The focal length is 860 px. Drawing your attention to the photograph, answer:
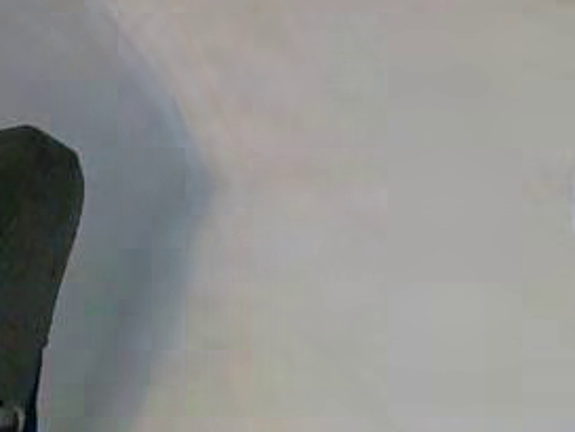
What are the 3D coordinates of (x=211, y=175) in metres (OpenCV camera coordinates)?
(-0.045, -0.023, 0.511)

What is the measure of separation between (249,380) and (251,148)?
191 mm

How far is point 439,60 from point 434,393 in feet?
1.067

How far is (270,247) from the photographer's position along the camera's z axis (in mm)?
453

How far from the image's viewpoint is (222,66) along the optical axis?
2.081ft

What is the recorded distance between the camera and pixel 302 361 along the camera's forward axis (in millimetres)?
388

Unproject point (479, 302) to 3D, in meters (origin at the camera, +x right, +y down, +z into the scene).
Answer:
(0.089, 0.040, 0.415)

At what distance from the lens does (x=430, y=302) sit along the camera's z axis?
416 millimetres

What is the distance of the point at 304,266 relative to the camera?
0.441 meters

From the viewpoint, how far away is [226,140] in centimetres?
54.7

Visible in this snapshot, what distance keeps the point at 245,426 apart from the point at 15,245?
29.1 cm

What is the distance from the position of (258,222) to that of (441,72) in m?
0.218

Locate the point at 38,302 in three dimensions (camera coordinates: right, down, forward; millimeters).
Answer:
(-25, 9, 90)

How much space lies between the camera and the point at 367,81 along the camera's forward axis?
0.606 meters

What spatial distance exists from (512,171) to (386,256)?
0.362 feet

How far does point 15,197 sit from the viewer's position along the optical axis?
82 millimetres

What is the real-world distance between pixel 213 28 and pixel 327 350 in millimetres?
380

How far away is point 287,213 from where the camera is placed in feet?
1.568
